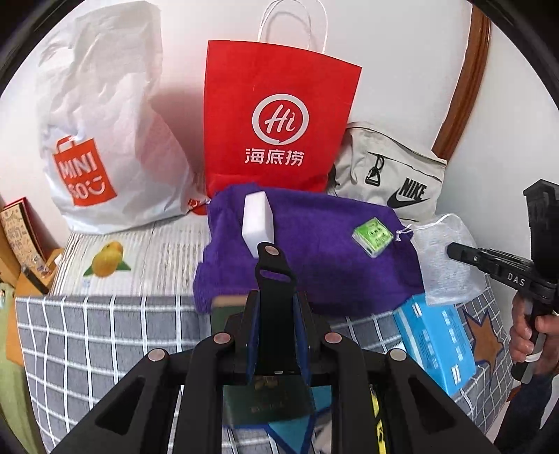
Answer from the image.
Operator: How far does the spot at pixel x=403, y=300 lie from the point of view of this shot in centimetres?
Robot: 25.6 centimetres
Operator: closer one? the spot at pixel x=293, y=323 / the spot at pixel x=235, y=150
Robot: the spot at pixel x=293, y=323
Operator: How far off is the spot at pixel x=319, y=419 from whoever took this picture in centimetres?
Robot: 17.0 centimetres
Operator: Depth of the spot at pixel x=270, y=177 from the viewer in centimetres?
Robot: 35.9 centimetres
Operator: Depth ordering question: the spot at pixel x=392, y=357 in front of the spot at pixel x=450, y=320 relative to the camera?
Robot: yes
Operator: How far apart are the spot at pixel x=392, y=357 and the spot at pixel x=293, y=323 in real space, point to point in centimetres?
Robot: 6.0 centimetres
